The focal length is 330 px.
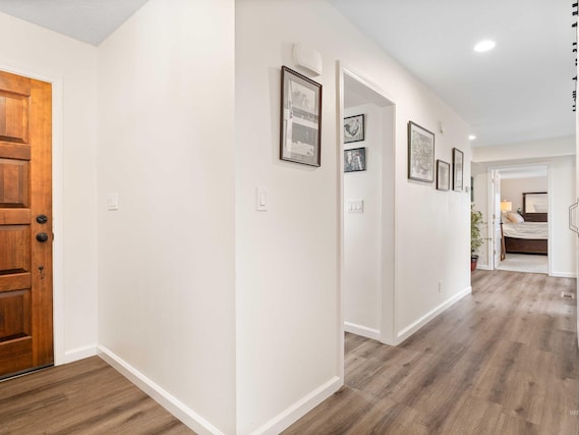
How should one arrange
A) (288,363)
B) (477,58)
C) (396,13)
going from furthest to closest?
1. (477,58)
2. (396,13)
3. (288,363)

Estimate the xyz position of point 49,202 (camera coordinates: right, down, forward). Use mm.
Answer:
(-1736, -110, 2414)

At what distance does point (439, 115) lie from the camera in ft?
12.0

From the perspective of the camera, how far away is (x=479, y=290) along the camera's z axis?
188 inches

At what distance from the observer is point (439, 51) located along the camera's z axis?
2.64 m

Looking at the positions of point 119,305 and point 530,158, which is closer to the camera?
point 119,305

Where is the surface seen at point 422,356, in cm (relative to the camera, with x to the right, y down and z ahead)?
(105, 109, 260)

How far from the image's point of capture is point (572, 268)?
570 centimetres

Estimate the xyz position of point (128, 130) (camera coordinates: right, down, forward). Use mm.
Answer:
(-1081, -582, 2241)

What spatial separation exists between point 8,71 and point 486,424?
361cm

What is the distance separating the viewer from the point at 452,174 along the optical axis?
393 centimetres

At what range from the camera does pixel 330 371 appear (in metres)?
2.05

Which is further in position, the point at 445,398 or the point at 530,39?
the point at 530,39

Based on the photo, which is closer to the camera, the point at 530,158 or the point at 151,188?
the point at 151,188

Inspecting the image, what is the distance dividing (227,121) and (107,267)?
5.48 feet

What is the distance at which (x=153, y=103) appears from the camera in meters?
2.01

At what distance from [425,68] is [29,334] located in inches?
149

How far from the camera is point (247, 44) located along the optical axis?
154 cm

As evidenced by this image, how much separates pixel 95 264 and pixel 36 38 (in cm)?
166

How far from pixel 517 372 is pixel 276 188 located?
7.17 ft

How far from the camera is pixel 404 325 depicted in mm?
2956

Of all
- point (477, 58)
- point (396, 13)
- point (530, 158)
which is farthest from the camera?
point (530, 158)

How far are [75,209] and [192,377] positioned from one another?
5.36 ft
